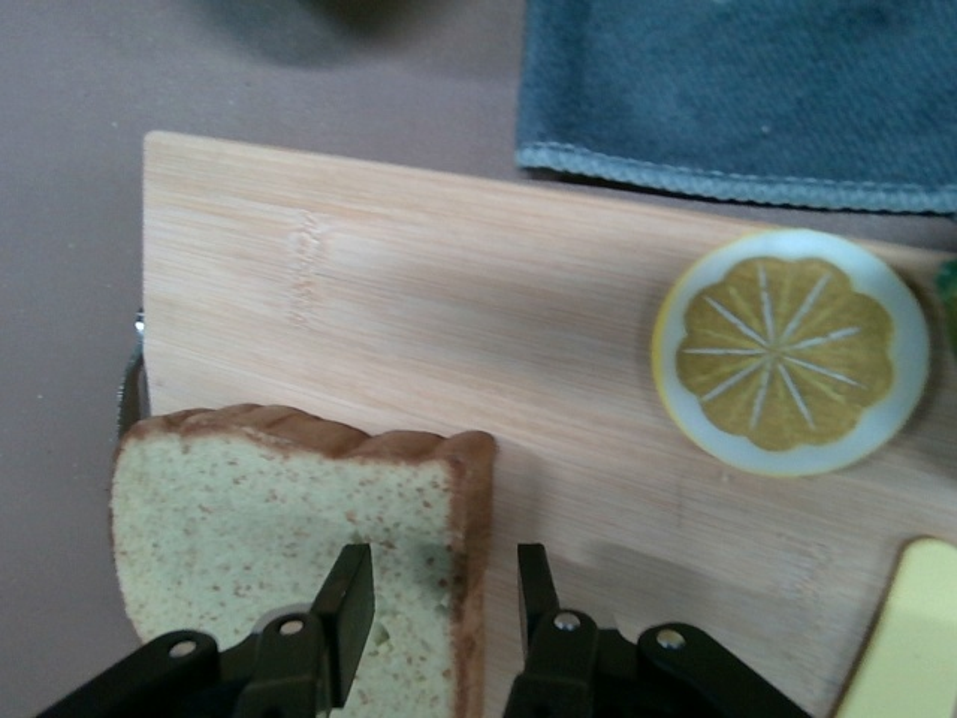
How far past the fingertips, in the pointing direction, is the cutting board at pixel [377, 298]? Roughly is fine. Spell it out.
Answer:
two centimetres
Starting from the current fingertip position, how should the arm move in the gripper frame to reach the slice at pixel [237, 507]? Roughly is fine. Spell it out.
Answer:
left by seven centimetres, then up by one centimetre, then forward by three centimetres
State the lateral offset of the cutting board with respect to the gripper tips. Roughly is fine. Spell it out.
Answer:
left by two centimetres
